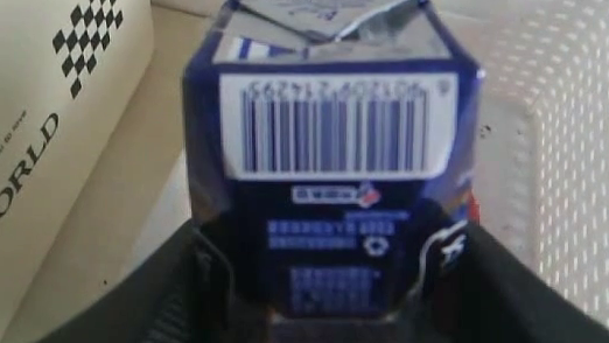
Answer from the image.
If you stood where the camera is, facing the same way, which way, left or right, would you turn your head to look straight at the white basket near [568, 181]?
a: right
b: left
Answer: a: right
Suppose the white basket near [568, 181] and a cup placed at the exact middle of the image trade positions. Which way does the cup travel, left or right?
a: left
b: right
Answer: b: right
